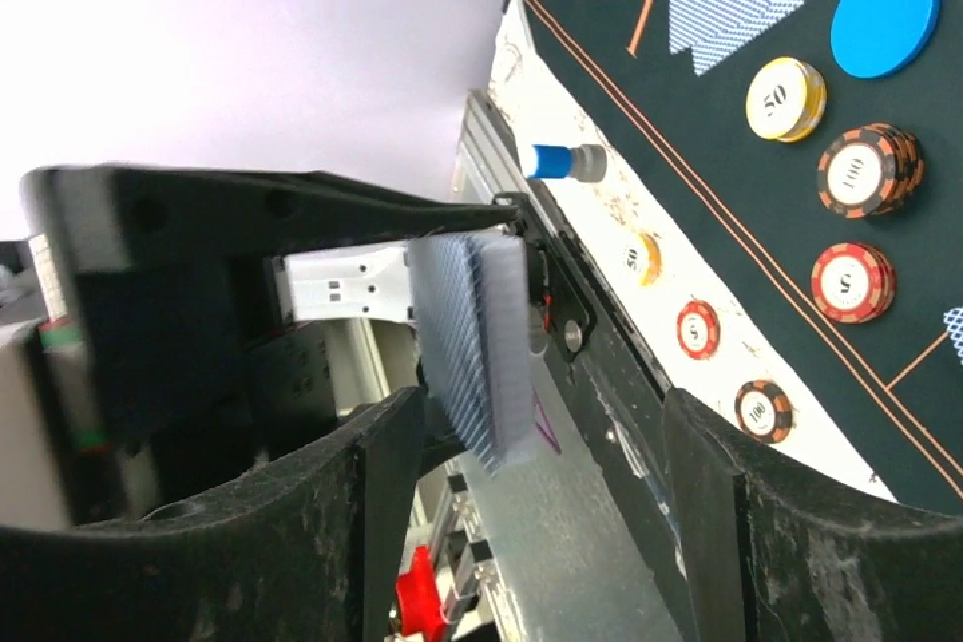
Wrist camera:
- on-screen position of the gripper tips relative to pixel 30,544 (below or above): above
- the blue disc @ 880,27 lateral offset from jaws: 6.0 inches to the right
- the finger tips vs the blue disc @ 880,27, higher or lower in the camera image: lower
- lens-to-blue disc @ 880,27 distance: 10.5 inches
